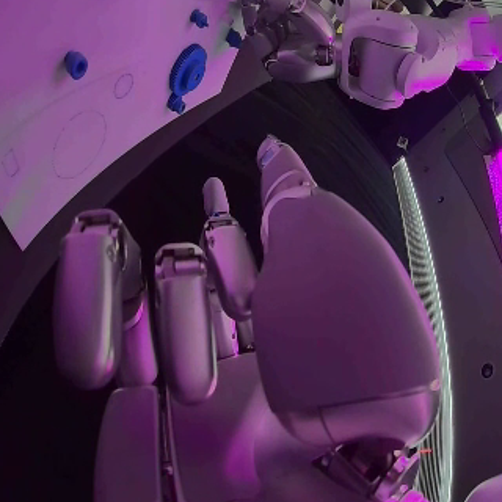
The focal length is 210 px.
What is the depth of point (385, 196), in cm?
206.7
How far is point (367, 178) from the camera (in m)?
1.98
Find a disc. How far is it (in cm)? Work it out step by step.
Location: (190, 68)
Opposite edges: (177, 93), (200, 48)
Size in pixels = sqrt((200 - 177)^2 + (93 - 48)^2) = 51 px
Real size: about 5.4 cm
Depth = focal length * real size / size in pixels = 210 * 5.4 / 51 = 22.2 cm
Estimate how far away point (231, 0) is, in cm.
20.4
